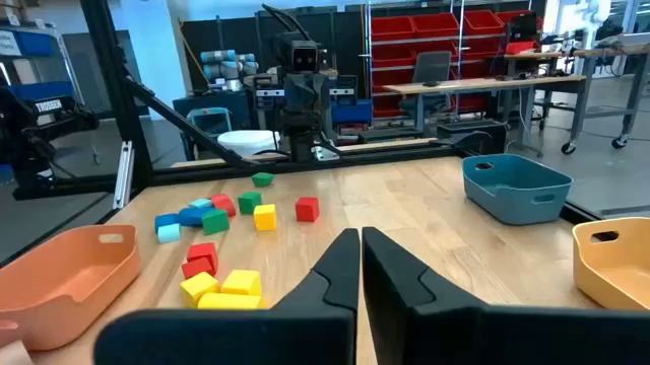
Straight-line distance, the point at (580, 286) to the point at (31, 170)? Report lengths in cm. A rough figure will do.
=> 97cm.
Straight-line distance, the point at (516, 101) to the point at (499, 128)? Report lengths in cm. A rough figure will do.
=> 169cm.
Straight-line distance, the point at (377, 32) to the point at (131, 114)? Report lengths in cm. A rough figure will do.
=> 386cm.
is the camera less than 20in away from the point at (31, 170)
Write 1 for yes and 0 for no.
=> 0
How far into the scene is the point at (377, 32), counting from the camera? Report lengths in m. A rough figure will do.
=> 4.01m.
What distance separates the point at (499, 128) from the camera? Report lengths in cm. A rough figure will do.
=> 237cm.
